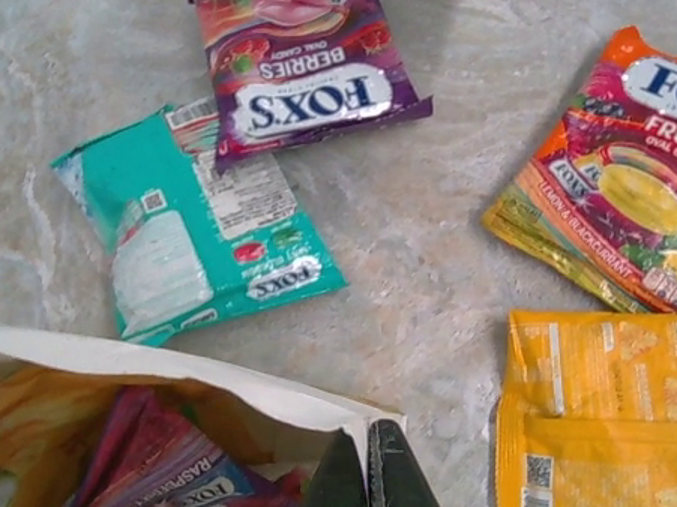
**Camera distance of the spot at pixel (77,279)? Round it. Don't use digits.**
Thirty-eight centimetres

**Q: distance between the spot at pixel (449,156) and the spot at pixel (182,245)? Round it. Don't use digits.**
Seventeen centimetres

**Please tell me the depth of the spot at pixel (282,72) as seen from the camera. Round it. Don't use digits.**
Thirty-six centimetres

